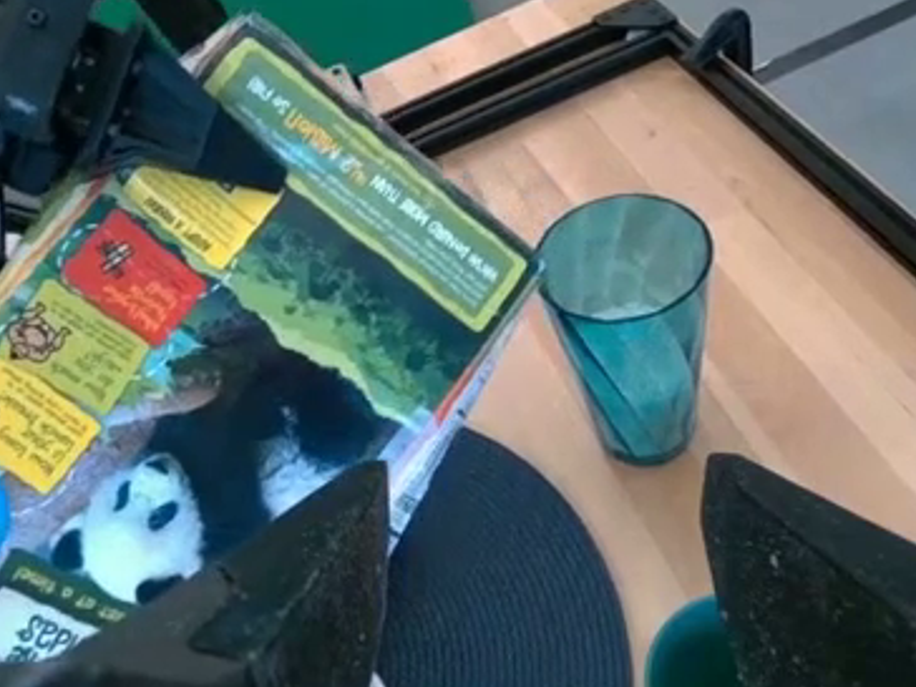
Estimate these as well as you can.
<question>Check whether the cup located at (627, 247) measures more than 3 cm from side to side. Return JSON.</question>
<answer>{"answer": true}</answer>
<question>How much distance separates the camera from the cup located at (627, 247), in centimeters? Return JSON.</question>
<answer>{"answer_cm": 45.7}</answer>
